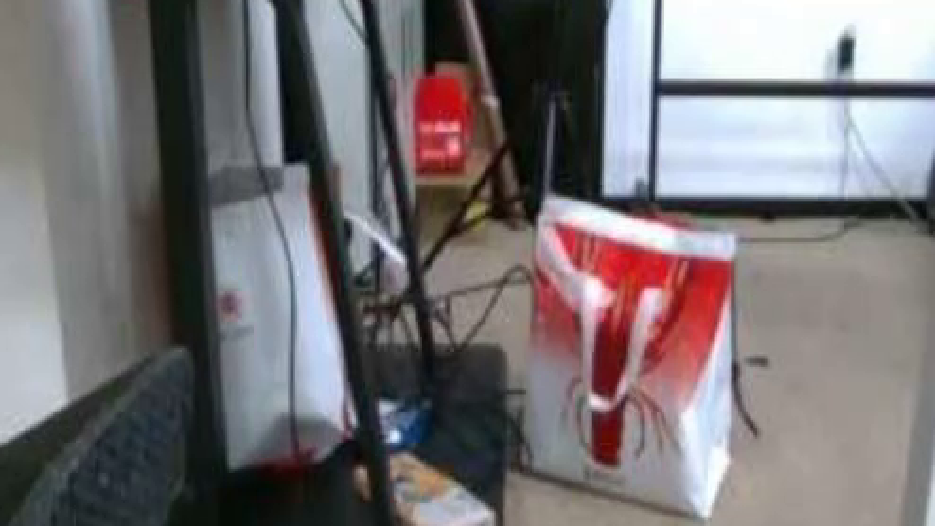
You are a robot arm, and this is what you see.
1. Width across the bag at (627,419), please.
0.9 feet
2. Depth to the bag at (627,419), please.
4.2 feet
